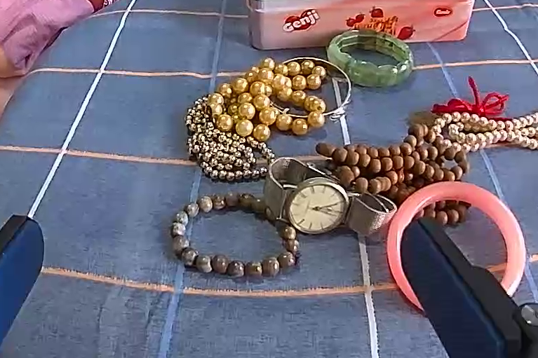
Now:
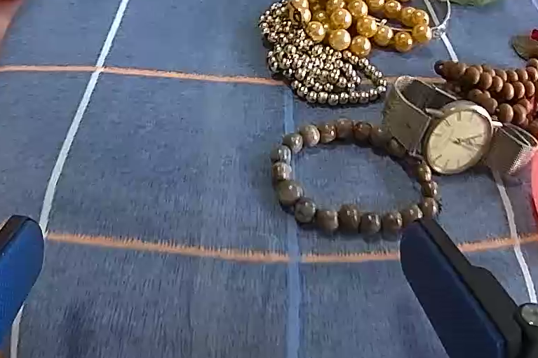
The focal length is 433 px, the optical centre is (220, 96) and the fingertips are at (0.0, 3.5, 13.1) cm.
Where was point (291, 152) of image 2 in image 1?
[189, 216]
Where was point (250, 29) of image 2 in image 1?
[178, 120]
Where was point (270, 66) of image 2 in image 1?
[188, 150]
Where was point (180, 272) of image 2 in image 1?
[98, 293]
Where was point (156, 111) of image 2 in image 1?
[99, 184]
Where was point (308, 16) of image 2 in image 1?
[220, 110]
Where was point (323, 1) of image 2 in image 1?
[236, 96]
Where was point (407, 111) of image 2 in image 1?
[274, 187]
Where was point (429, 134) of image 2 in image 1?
[288, 204]
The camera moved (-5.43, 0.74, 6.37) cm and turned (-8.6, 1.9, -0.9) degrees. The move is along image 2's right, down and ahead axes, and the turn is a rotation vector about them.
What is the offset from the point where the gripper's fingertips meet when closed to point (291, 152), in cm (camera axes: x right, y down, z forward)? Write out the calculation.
Match in image 1: (189, 216)
Lens distortion: small
Without the rotation = (189, 216) rotated by (8.6, -1.9, 0.9) degrees = (174, 148)
Disparity in x = 174 - 291 = -117 px
Pixels from centre = 174 - 220 = -46 px
Depth = (focal length × move right - pixels from centre × move ahead) / disparity = (433 × (-5.43) - (-46) × 6.37) / (-117) = (-2351.19 - (-293.02)) / (-117) = -2058.17 / (-117) = 17.6 cm
Right of the camera = (x - centre x) × depth / focal length = (291 - 220) × 17.6 / 433 = 2.9 cm
Down from the camera = (y - centre y) × depth / focal length = (152 - 96) × 17.6 / 433 = 2.3 cm
From the fingertips = (right, down, depth) - fingertips = (2.9, 2.3, 17.6) - (0.0, 3.5, 13.1) = (2.9, -1.2, 4.5) cm
Between the fingers? no
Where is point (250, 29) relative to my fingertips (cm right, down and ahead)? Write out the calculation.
Match in image 1: (178, 120)
Lens distortion: small
Without the rotation = (178, 120) rotated by (8.6, -1.9, 0.9) degrees = (163, 54)
Disparity in x = 163 - 250 = -87 px
Pixels from centre = 163 - 220 = -57 px
Depth = (focal length × move right - pixels from centre × move ahead) / disparity = (433 × (-5.43) - (-57) × 6.37) / (-87) = (-2351.19 - (-363.09)) / (-87) = -1988.1 / (-87) = 22.9 cm
Right of the camera = (x - centre x) × depth / focal length = (250 - 220) × 22.9 / 433 = 1.6 cm
Down from the camera = (y - centre y) × depth / focal length = (29 - 96) × 22.9 / 433 = -3.5 cm
From the fingertips = (right, down, depth) - fingertips = (1.6, -3.5, 22.9) - (0.0, 3.5, 13.1) = (1.6, -7.0, 9.8) cm
Between the fingers? no
